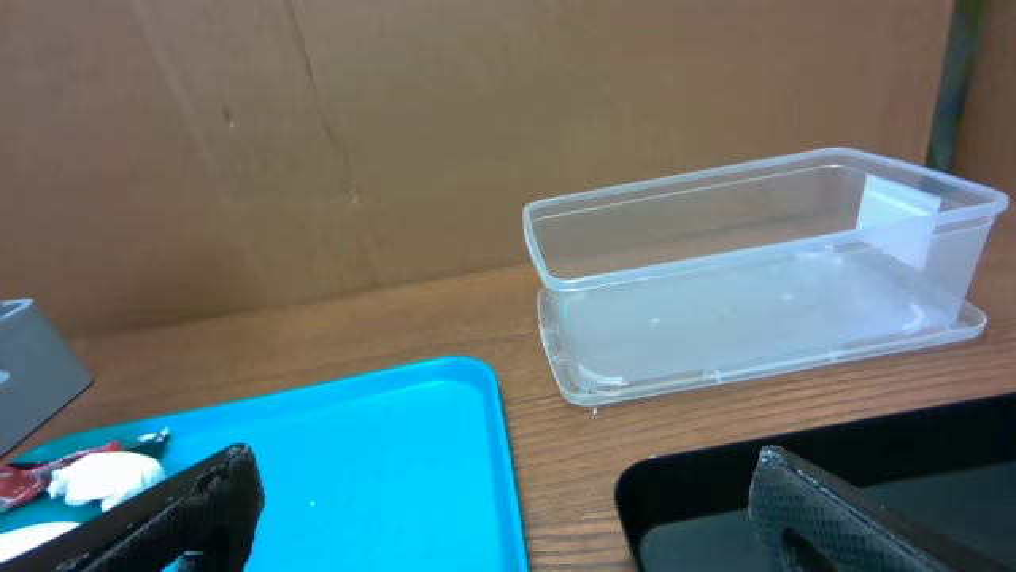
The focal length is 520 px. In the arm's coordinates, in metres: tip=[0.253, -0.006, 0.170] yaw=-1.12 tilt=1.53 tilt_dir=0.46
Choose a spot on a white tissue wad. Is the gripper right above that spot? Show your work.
White tissue wad: at (107, 477)
Going straight down, the gripper lands: below the image
Gap right in the image ≈ -0.306 m
Gap up in the image ≈ 0.183 m
Image right, in the arm's axes = (cos(yaw), sin(yaw)) = (cos(-1.12), sin(-1.12)) = (0.436, -0.900)
Image up, in the arm's axes = (-sin(yaw), cos(yaw)) = (0.900, 0.436)
Move = gap right × image right + gap up × image up = -0.306 × (0.436, -0.900) + 0.183 × (0.900, 0.436) = (0.031, 0.355) m
Target = tip + move = (0.253, -0.006) + (0.031, 0.355) = (0.284, 0.349) m
Length of the move = √(0.031² + 0.355²) = 0.356 m
Lined up (within 0.02 m)? 0.356 ≥ 0.02, so no
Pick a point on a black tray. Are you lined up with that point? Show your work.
Black tray: at (929, 458)
Going straight down, the gripper lands: below the image
Gap right in the image ≈ 0.204 m
Gap up in the image ≈ 0.138 m
Image right, in the arm's axes = (cos(yaw), sin(yaw)) = (cos(-1.12), sin(-1.12)) = (0.436, -0.900)
Image up, in the arm's axes = (-sin(yaw), cos(yaw)) = (0.900, 0.436)
Move = gap right × image right + gap up × image up = 0.204 × (0.436, -0.900) + 0.138 × (0.900, 0.436) = (0.213, -0.123) m
Target = tip + move = (0.253, -0.006) + (0.213, -0.123) = (0.466, -0.129) m
Length of the move = √(0.213² + (-0.123)²) = 0.246 m
Lined up (within 0.02 m)? 0.246 ≥ 0.02, so no
